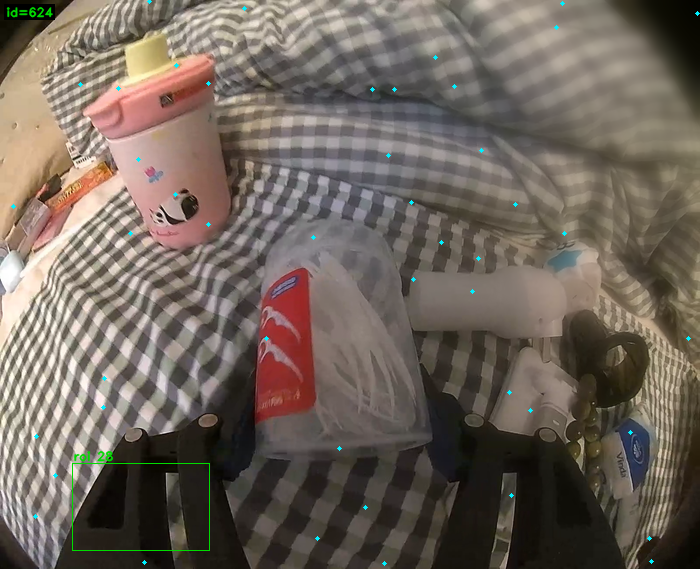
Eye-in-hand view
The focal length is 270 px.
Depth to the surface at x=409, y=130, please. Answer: 0.170 meters
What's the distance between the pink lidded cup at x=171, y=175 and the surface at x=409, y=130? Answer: 0.170 meters
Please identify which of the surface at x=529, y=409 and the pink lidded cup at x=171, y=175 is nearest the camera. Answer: the surface at x=529, y=409
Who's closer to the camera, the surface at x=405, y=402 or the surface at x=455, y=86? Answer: the surface at x=405, y=402
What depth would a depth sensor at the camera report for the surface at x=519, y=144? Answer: 0.148 meters
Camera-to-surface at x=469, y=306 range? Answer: 0.126 meters
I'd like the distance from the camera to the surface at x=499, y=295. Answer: 0.123 meters
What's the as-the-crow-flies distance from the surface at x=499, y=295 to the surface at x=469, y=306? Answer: 0.018 meters
